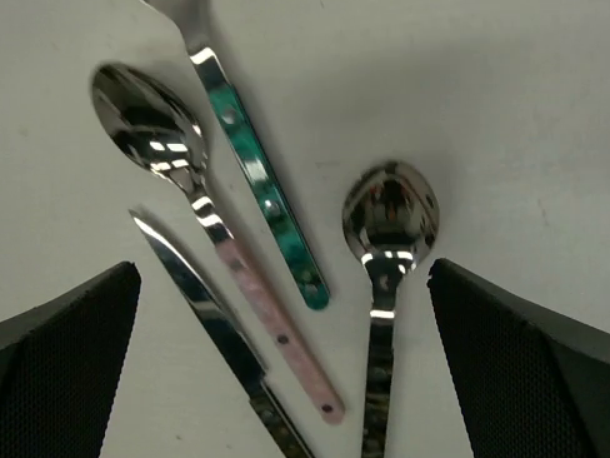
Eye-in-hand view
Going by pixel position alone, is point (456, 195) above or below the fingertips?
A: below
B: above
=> B
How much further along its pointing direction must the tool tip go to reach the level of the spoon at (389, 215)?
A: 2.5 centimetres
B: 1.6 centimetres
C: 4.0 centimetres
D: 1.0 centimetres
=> C
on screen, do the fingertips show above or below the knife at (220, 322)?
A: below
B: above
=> B
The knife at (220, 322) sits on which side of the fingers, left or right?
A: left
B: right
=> A
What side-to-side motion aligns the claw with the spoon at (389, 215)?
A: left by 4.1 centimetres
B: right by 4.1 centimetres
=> B
